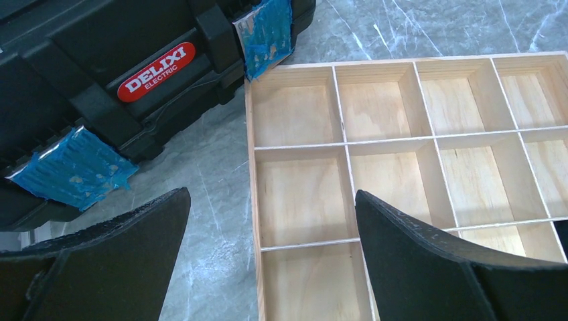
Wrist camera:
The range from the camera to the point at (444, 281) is 67 mm.
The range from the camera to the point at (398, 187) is 377 mm.
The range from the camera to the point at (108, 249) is 81 mm.
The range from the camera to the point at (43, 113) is 208 mm.
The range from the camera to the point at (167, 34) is 239 mm.
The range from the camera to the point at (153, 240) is 108 mm.
